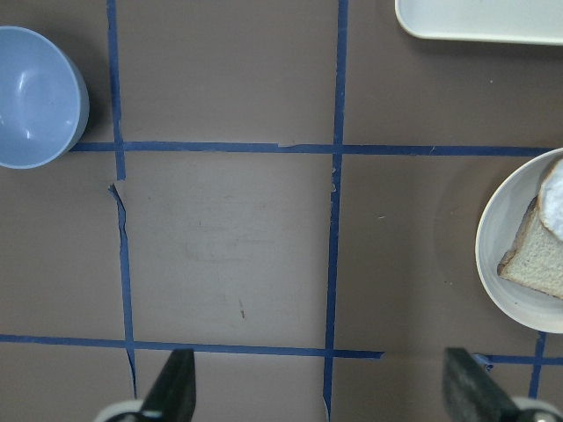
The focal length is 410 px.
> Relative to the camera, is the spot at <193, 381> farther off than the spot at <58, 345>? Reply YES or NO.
NO
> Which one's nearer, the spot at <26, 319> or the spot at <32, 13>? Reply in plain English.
Of the spot at <32, 13> and the spot at <26, 319>, the one nearer the lens is the spot at <32, 13>.
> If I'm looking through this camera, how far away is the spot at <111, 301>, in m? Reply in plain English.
In this image, the depth of the spot at <111, 301> is roughly 0.486 metres.
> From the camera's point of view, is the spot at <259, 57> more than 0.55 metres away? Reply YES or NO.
NO
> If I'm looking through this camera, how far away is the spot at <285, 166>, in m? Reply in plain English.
Along the camera's viewing axis, the spot at <285, 166> is 0.445 metres out.
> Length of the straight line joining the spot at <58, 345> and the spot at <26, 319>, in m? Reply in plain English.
The actual distance between the spot at <58, 345> and the spot at <26, 319> is close to 0.050 metres.
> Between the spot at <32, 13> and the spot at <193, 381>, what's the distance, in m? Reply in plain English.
The 3D distance between the spot at <32, 13> and the spot at <193, 381> comes to 0.458 metres.
